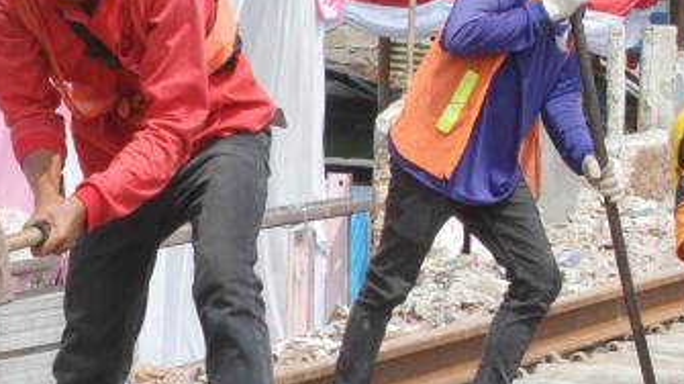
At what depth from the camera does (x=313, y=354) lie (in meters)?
20.6

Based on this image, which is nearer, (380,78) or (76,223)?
(76,223)

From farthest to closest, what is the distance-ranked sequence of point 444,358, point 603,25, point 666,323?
point 603,25 > point 666,323 > point 444,358

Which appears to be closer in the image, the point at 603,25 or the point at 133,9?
the point at 133,9

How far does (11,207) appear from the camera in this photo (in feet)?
67.4

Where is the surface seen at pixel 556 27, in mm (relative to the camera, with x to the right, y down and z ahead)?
(719, -551, 14036)

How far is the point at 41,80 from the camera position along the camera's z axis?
10.0 m

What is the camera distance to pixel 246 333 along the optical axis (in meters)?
9.94

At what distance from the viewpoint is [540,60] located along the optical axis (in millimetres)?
14140

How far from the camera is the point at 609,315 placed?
820 inches

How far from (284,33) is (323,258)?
2.18 metres

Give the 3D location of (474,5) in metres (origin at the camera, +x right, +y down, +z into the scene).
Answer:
(0.43, -0.61, 13.63)

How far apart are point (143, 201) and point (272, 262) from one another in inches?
552

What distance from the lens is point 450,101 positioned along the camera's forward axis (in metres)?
14.0

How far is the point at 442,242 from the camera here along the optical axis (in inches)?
1031

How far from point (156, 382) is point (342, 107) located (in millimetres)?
30370

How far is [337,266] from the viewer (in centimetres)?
2382

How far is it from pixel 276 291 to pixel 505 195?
30.5 feet

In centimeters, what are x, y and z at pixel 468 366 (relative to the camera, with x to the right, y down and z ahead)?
(55, 76, 1817)

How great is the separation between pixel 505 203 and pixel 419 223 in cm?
30

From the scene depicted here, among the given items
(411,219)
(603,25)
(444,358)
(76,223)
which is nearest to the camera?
(76,223)

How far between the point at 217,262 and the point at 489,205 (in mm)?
4317

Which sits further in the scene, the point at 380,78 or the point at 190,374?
the point at 380,78
